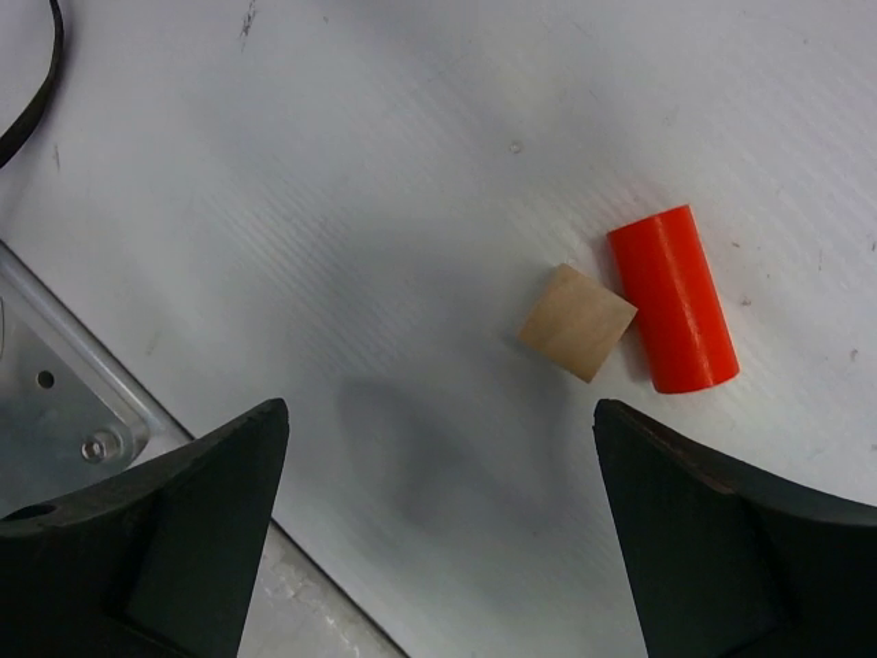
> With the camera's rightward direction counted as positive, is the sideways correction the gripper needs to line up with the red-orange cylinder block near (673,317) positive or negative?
positive
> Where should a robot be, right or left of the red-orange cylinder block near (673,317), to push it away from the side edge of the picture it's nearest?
right
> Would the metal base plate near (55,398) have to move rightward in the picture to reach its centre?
yes
